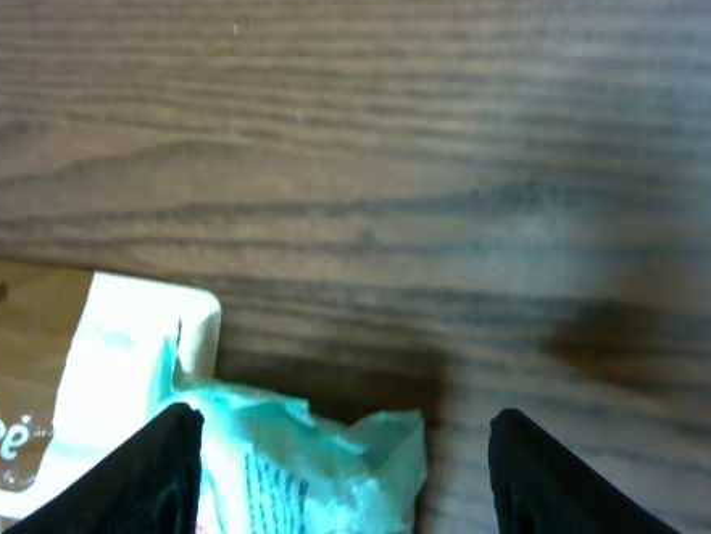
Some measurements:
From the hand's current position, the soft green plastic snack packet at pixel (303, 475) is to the left.
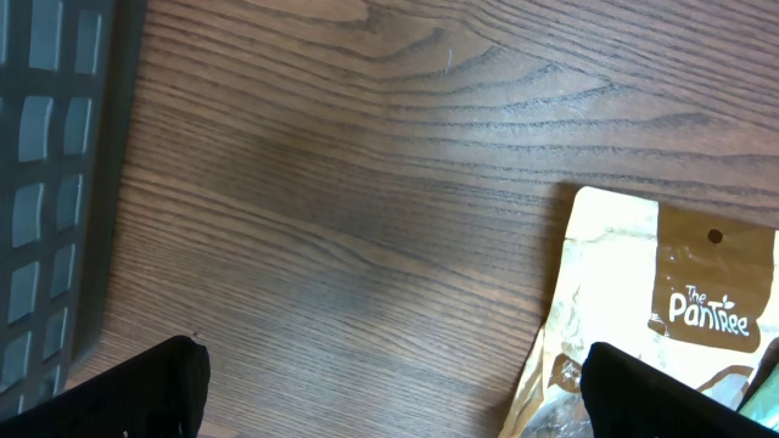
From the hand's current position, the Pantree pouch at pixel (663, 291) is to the right.
